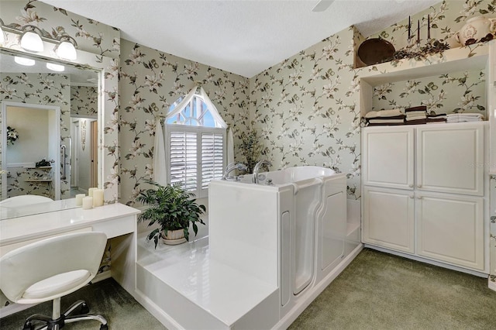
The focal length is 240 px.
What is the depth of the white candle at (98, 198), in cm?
225.4
